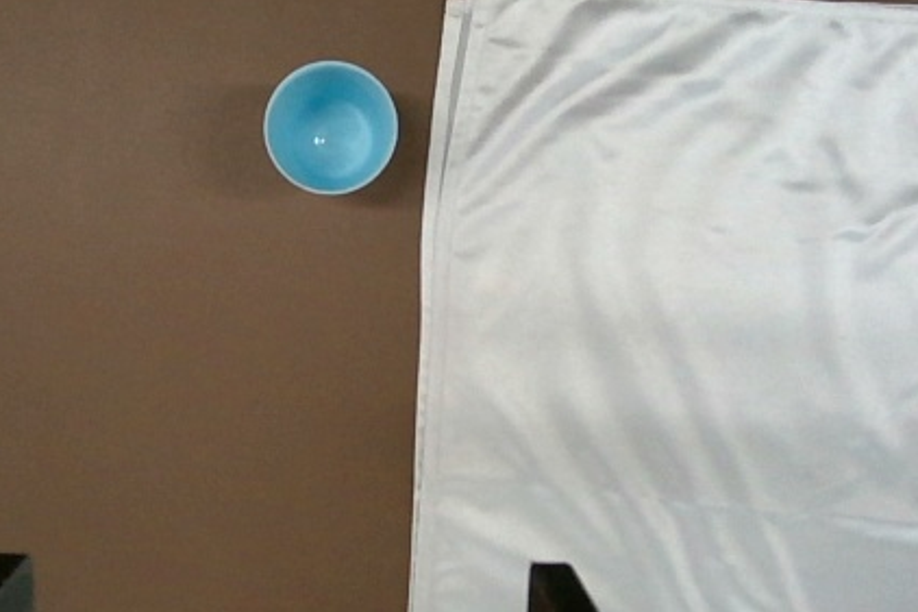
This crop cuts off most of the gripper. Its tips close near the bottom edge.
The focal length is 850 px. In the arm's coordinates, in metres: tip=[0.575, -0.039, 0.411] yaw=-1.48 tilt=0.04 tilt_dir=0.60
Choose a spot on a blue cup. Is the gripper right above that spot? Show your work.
Blue cup: pixel (331, 114)
Where the gripper would land: (334, 341)
Gap right in the picture ≈ 0.002 m
Gap up in the picture ≈ 0.152 m
Picture right, in the arm's axes = (cos(yaw), sin(yaw)) = (cos(-1.48), sin(-1.48)) = (0.091, -0.996)
Picture up, in the arm's axes = (-sin(yaw), cos(yaw)) = (0.996, 0.091)
Move = gap right * picture right + gap up * picture up = 0.002 * (0.091, -0.996) + 0.152 * (0.996, 0.091) = (0.152, 0.012) m
Target = tip + move = (0.575, -0.039) + (0.152, 0.012) = (0.727, -0.027) m
Length of the move = sqrt(0.152^2 + 0.012^2) = 0.152 m
Lined up (within 0.02 m)? 0.152 >= 0.02, so no
